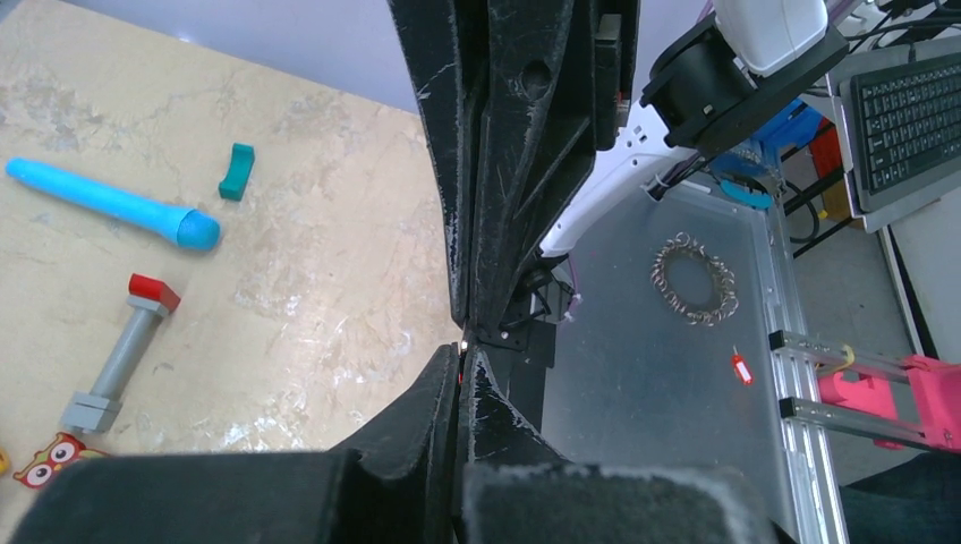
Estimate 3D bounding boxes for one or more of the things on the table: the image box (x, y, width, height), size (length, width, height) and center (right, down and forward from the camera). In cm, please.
1. gray toy hammer: [61, 274, 119, 159], [15.4, 4.4, 5.9], [-37.2, 8.9, 50.9] cm
2. blue plastic microphone: [6, 158, 214, 94], [24.2, 3.9, 4.9], [-43.2, -7.7, 58.0] cm

